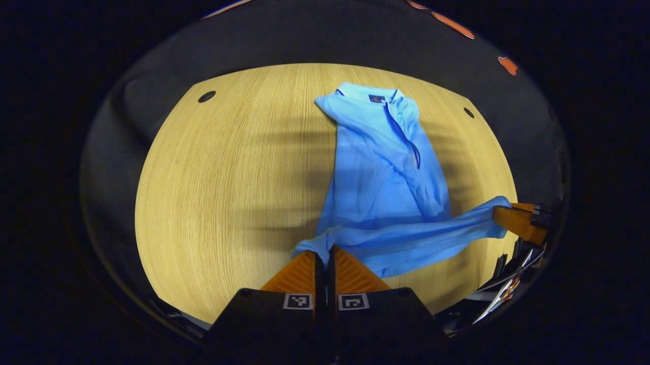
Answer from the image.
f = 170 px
What distance separates the wooden table at 228,177 from the camera?

The camera is separated from the wooden table at 228,177 by 23.8 cm.

Find the depth of the blue shirt.

From the lens, the blue shirt is about 24.3 cm away.

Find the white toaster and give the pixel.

There isn't a white toaster in this view.

Camera distance of point 318,87?

Point 318,87 is at a depth of 33.5 cm.

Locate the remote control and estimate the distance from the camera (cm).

I can't answer that: there isn't a remote control in the photo.

